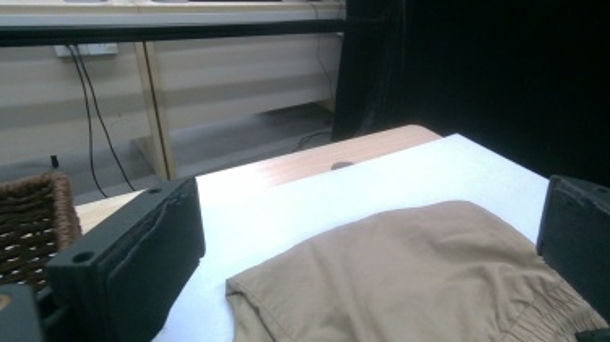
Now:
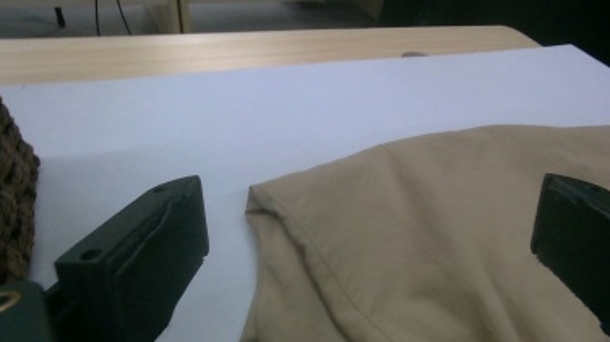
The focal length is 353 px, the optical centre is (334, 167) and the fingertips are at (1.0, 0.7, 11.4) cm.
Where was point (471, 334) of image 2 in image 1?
[349, 338]
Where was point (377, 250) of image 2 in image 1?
[301, 303]
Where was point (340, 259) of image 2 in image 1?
[279, 311]
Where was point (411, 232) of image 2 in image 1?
[321, 290]
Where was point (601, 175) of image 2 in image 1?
[437, 233]
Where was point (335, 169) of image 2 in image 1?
[276, 260]
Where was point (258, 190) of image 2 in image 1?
[231, 281]
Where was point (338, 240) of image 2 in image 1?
[278, 301]
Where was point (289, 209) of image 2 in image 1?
[248, 288]
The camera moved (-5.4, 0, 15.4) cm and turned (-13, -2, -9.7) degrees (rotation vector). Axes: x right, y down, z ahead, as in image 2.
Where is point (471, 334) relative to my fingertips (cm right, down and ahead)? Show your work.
Match in image 1: (349, 338)
Lens distortion: small
Corrected for the turn = (349, 338) rotated by (13, 2, 9.7) degrees = (339, 249)
Parallax in x = 339 - 471 = -132 px
Pixels from centre = 339 - 334 = 5 px
Depth = (focal length * move right - pixels from centre * move ahead) / parallax = (353 * (-5.4) - 5 * 15.4) / (-132) = (-1906.2 - 77) / (-132) = -1983.2 / (-132) = 15.0 cm
Right of the camera = (x - centre x) * depth / focal length = (471 - 334) * 15.0 / 353 = 5.8 cm
Down from the camera = (y - centre y) * depth / focal length = (334 - 167) * 15.0 / 353 = 7.1 cm
From the fingertips = (right, down, depth) - fingertips = (5.8, 7.1, 15.0) - (1.0, 0.7, 11.4) = (4.8, 6.4, 3.6) cm
If I closed now, would that point be between the fingertips? no
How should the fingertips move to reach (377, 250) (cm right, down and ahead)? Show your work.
Match in image 1: (301, 303)
Lens distortion: small
Corrected for the turn = (301, 303) rotated by (13, 2, 9.7) degrees = (300, 211)
Parallax in x = 300 - 377 = -77 px
Pixels from centre = 300 - 334 = -34 px
Depth = (focal length * move right - pixels from centre * move ahead) / parallax = (353 * (-5.4) - (-34) * 15.4) / (-77) = (-1906.2 - (-523.6)) / (-77) = -1382.6 / (-77) = 18.0 cm
Right of the camera = (x - centre x) * depth / focal length = (377 - 334) * 18.0 / 353 = 2.2 cm
Down from the camera = (y - centre y) * depth / focal length = (250 - 167) * 18.0 / 353 = 4.2 cm
From the fingertips = (right, down, depth) - fingertips = (2.2, 4.2, 18.0) - (1.0, 0.7, 11.4) = (1.2, 3.5, 6.6) cm
If I closed now, would that point be between the fingertips? no
